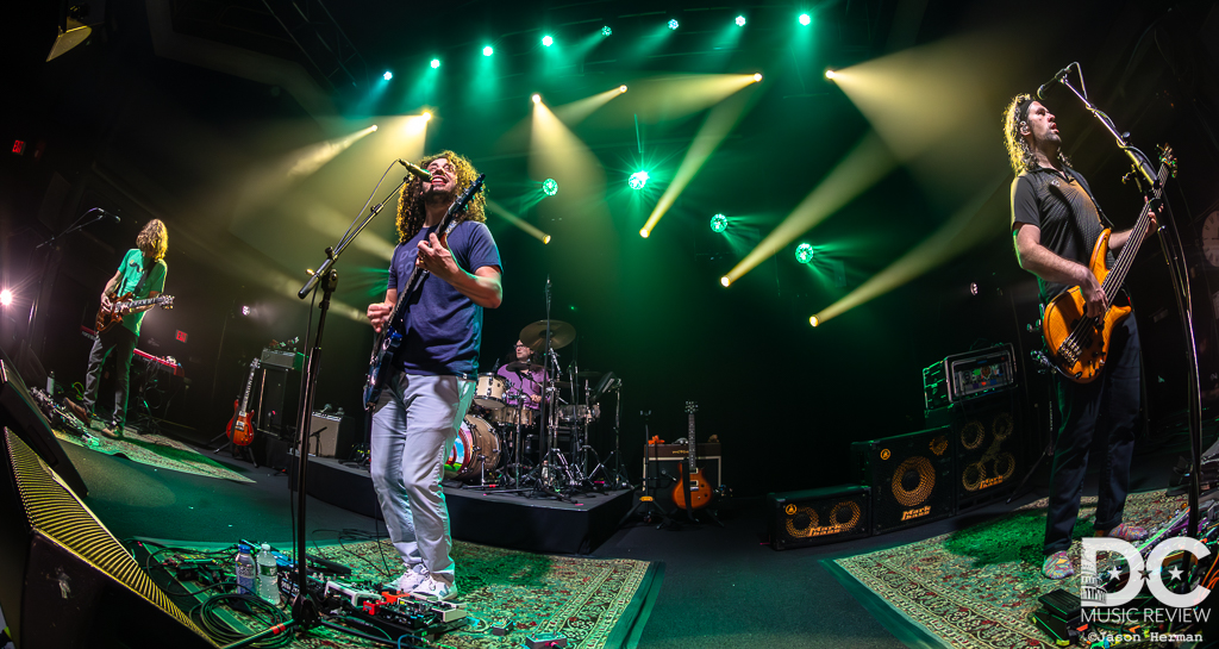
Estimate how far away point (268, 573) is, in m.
2.139
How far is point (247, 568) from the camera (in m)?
2.123
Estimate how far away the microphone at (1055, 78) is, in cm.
253.7
